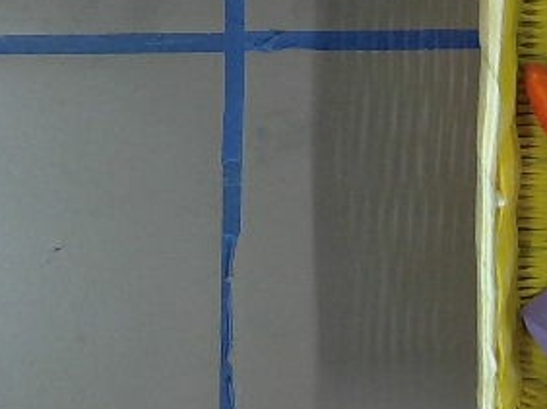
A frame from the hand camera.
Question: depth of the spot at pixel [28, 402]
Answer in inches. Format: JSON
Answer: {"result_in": 19.2}

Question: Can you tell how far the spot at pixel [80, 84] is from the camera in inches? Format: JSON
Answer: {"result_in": 17.5}

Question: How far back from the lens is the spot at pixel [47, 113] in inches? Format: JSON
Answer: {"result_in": 17.6}

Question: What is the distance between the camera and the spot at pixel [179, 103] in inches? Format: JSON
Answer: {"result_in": 17.8}

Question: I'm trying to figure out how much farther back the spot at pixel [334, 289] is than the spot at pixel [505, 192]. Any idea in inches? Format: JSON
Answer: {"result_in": 2.8}

